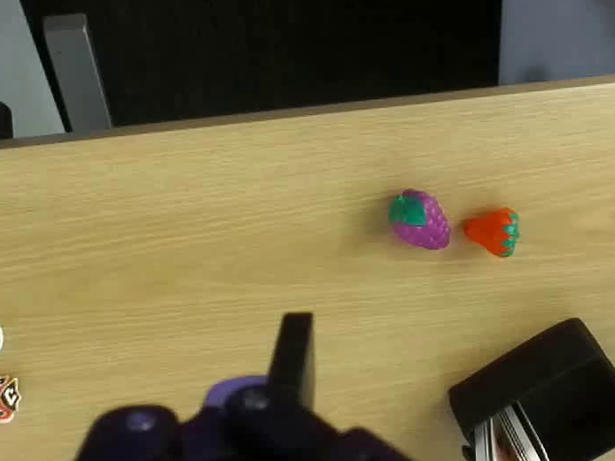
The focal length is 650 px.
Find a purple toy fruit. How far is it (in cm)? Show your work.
Location: (418, 219)
Edge pixels: (390, 209), (449, 229)
Span in the image = √((449 - 390)² + (229 - 209)²) = 62 px
Real span ≈ 5.9 cm
Distance from the camera = focal length × real span / span in the image = 650 × 5.9 / 62 = 61.9 cm
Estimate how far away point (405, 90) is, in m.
1.372
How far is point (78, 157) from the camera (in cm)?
54.6
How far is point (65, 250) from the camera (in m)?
0.584
